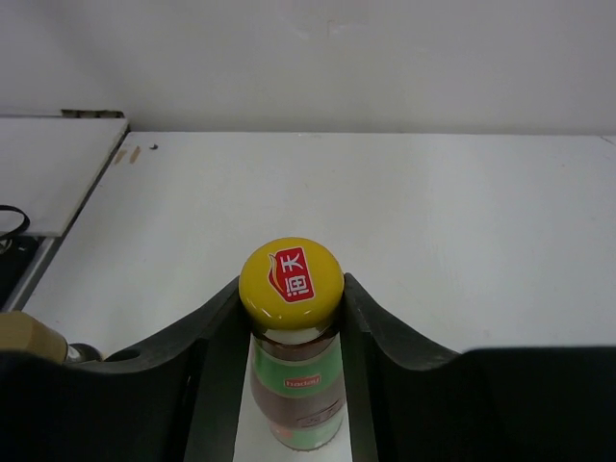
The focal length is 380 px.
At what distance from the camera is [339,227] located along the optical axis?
1.200 ft

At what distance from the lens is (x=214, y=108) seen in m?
0.466

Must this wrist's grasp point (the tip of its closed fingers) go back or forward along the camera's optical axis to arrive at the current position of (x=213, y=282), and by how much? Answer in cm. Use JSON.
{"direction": "forward", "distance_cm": 18.9}

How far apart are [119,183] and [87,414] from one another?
1.432 ft

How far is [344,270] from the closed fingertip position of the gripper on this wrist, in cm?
19.0

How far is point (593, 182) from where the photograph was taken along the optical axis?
37.7cm

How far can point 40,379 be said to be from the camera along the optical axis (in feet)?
0.118

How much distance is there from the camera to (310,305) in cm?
11.1

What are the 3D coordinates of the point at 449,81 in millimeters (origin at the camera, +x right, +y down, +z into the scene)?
(149, -162, 402)

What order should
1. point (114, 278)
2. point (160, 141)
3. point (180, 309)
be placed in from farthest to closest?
point (160, 141) > point (114, 278) > point (180, 309)

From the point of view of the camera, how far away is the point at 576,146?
41.0cm

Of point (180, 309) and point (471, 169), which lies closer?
point (180, 309)

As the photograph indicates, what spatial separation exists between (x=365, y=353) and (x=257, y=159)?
384 millimetres

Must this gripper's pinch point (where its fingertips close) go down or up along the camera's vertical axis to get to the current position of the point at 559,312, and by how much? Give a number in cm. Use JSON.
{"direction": "down", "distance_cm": 4.3}

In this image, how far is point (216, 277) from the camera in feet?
1.118

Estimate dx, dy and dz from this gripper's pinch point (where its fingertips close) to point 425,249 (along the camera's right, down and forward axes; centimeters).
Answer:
(11.0, -0.5, 19.3)

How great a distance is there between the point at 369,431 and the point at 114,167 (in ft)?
1.512

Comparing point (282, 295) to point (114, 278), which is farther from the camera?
point (114, 278)

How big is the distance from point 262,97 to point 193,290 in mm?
242

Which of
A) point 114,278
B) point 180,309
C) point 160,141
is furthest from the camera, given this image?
point 160,141

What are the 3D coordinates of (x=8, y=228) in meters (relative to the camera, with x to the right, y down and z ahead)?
(-0.312, -0.005, 0.388)

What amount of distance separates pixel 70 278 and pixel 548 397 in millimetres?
404

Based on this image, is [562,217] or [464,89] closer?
[562,217]

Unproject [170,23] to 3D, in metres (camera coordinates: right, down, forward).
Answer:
(-0.145, -0.220, 0.394)

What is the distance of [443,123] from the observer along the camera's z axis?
441 millimetres

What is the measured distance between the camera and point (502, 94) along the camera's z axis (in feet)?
1.330

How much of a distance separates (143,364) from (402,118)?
43.1 cm
